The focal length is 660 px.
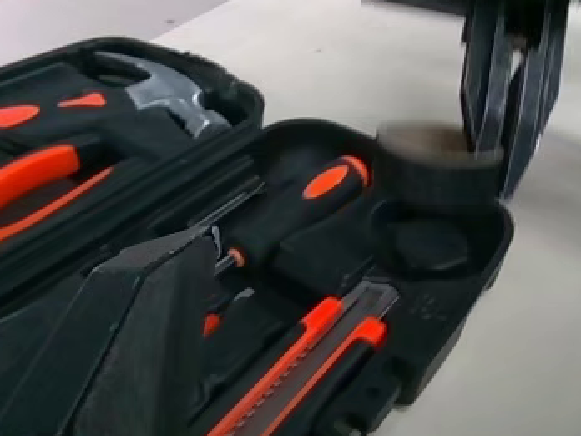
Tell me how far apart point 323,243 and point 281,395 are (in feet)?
0.245

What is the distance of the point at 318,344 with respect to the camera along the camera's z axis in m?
0.234

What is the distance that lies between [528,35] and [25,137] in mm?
227

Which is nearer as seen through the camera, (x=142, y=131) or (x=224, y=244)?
(x=224, y=244)

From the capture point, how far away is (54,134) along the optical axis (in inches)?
12.81

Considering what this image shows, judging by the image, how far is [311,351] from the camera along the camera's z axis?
9.15 inches

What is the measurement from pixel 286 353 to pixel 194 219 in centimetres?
8.4

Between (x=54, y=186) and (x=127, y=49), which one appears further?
(x=127, y=49)

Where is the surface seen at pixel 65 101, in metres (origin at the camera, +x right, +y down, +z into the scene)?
(-0.112, -0.059, 0.349)

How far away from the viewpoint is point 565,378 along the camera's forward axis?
0.239m

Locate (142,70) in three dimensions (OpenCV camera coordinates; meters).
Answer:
(-0.081, -0.082, 0.378)

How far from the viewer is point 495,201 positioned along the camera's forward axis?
277 mm

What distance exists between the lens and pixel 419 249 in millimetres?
273

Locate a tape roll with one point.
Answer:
[436,162]

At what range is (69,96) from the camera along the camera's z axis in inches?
13.86

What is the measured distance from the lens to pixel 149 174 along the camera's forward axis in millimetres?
296

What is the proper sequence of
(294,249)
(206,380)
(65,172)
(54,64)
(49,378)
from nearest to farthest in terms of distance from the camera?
1. (49,378)
2. (206,380)
3. (294,249)
4. (65,172)
5. (54,64)

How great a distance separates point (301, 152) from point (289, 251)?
7.4 cm
